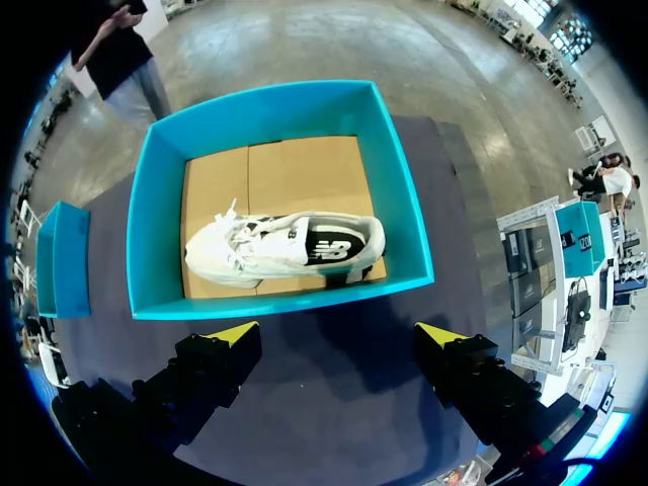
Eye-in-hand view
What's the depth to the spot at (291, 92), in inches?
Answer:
10 inches.
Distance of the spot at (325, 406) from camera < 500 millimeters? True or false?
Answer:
True.
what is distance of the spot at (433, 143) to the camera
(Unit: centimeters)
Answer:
40 centimeters.
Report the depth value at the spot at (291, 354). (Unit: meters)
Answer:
0.31 meters.
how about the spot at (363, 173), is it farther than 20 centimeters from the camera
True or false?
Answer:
True.
